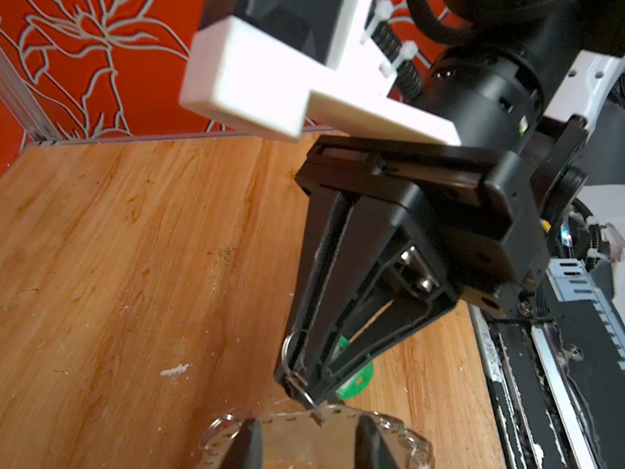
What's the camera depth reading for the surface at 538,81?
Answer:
Roughly 152 mm.
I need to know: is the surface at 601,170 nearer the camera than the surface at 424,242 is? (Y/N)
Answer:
N
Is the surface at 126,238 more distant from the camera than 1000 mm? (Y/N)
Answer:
N
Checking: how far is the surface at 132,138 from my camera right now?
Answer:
Its depth is about 690 mm.
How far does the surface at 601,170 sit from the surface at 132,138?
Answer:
~773 mm
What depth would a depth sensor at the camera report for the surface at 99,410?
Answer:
Roughly 331 mm.
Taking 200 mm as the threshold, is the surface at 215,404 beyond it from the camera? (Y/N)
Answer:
Y
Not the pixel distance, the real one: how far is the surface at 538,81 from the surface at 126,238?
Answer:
approx 477 mm
